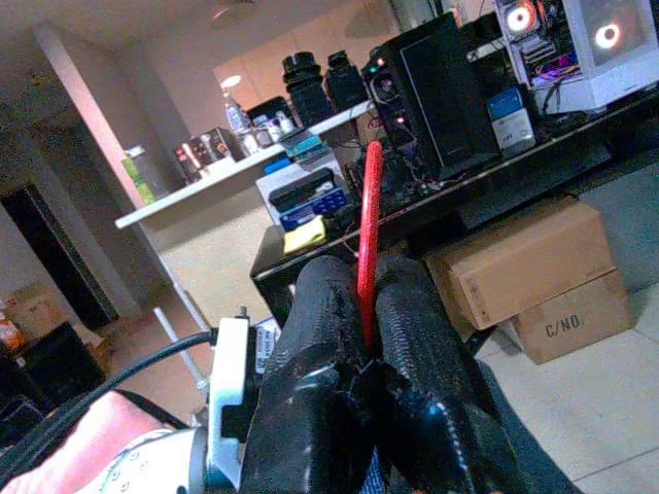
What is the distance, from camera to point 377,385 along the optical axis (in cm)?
6.2

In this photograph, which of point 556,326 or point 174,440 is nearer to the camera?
point 174,440

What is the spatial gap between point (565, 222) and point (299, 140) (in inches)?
37.76

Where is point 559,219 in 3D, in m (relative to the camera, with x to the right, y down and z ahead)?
(0.665, -0.068, 1.193)

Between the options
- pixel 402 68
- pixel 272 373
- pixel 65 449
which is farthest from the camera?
pixel 402 68

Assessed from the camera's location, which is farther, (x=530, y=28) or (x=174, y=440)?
(x=530, y=28)

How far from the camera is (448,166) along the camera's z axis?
114.2 centimetres

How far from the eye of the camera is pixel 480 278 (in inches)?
46.99

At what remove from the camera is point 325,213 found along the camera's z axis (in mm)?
1532

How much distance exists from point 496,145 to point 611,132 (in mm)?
287

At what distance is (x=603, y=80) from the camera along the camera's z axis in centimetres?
106.1

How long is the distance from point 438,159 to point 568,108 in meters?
0.408

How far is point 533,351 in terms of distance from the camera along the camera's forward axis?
124.3 cm

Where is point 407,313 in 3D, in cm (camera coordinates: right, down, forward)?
(1.3, 1.2, 6.9)

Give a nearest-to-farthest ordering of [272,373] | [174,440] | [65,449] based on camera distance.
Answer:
[272,373] < [174,440] < [65,449]

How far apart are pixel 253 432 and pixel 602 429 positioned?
1214 millimetres

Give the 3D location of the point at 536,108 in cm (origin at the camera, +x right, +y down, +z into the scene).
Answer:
(64.7, -42.1, 128.7)

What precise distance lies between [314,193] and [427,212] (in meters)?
0.514

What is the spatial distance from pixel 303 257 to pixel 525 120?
2.471 feet

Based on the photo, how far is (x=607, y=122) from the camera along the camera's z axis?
1.068m

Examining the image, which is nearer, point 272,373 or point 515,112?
point 272,373

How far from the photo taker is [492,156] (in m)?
1.130

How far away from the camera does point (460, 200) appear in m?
1.137
